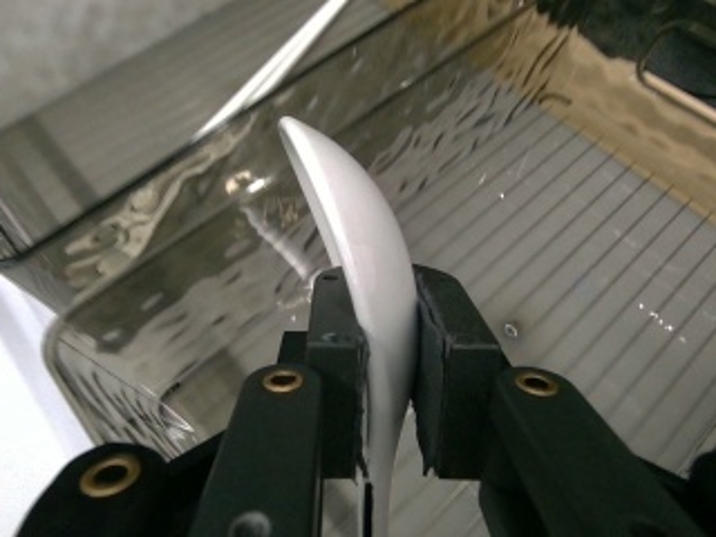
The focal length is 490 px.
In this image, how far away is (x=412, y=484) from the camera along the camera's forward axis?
0.17 m

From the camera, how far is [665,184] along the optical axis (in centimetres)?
24.0

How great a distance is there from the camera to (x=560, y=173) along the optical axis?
0.24 meters

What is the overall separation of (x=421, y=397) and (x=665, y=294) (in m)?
0.17

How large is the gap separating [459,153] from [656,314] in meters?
0.11

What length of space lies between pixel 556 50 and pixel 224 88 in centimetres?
17.1

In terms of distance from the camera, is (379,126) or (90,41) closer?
(379,126)

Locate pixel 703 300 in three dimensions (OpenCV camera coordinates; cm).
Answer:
(14.5, 1.4, 21.1)

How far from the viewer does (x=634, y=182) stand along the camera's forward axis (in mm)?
240

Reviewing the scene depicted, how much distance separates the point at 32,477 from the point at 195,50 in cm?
23.1

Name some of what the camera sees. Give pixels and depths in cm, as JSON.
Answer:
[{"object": "white spoon", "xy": [363, 238], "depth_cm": 9.1}]

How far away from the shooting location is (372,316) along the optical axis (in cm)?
8.5

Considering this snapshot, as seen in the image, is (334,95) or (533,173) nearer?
(334,95)

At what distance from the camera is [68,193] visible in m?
0.23

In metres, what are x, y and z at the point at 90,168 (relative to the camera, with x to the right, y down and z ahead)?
(-0.134, -0.050, 0.237)

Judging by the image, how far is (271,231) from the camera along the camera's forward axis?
6.52 inches

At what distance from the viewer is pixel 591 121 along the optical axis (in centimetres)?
25.3

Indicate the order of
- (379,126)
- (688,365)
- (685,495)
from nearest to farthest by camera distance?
1. (685,495)
2. (379,126)
3. (688,365)
